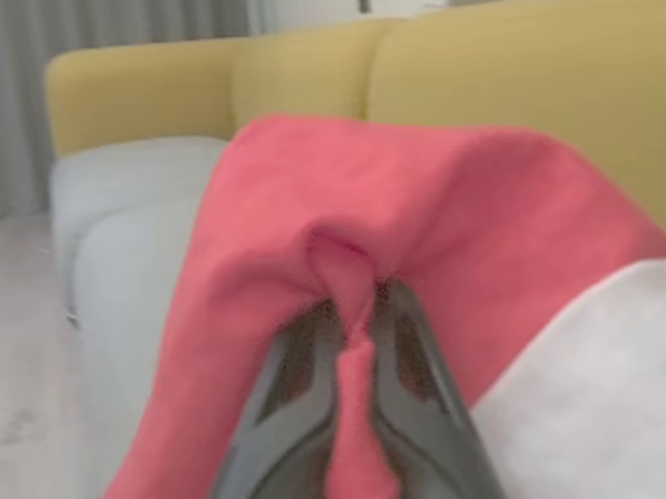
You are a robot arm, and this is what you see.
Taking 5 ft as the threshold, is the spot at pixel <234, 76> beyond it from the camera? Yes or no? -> yes
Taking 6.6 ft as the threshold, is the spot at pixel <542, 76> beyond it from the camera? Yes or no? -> no
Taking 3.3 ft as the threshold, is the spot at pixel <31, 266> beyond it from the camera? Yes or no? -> yes
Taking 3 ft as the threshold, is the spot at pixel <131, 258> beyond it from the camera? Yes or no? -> yes
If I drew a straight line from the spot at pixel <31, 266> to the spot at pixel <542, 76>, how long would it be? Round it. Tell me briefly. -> Roughly 6 ft in a straight line.
